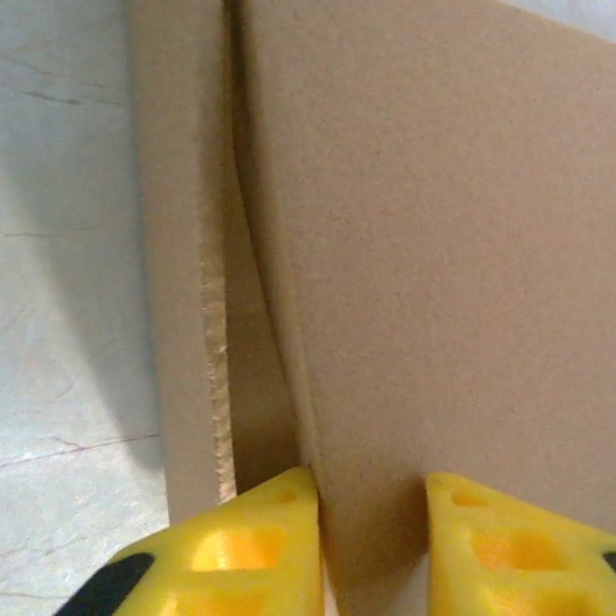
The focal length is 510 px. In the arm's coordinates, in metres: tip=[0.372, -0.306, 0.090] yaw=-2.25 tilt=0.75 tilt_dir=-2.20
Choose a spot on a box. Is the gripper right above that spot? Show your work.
Box: at (483, 257)
Where the gripper would land: (376, 500)
Offset right in the image: about 0.045 m
Offset up in the image: about 0.034 m
Image right, in the arm's axes = (cos(yaw), sin(yaw)) = (cos(-2.25), sin(-2.25)) = (-0.628, -0.778)
Image up, in the arm's axes = (-sin(yaw), cos(yaw)) = (0.778, -0.628)
Move = offset right * image right + offset up * image up = 0.045 * (-0.628, -0.778) + 0.034 * (0.778, -0.628) = (-0.002, -0.056) m
Goal = tip + move = (0.372, -0.306) + (-0.002, -0.056) = (0.370, -0.362) m
Length of the move = sqrt((-0.002)^2 + (-0.056)^2) = 0.056 m
Lined up (within 0.02 m)? 0.056 >= 0.02, so no
